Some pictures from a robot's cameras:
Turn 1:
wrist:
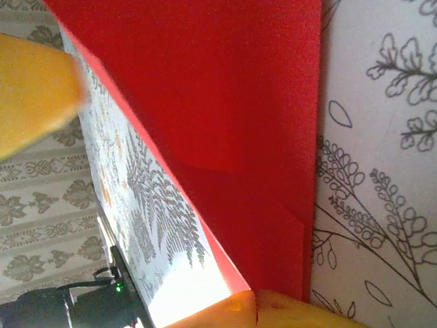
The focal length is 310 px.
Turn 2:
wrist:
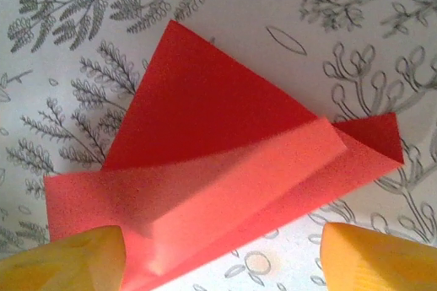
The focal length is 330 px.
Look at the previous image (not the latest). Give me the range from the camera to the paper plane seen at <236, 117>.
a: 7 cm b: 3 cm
a

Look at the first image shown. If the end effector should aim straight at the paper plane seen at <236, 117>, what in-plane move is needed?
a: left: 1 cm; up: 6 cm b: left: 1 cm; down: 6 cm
a

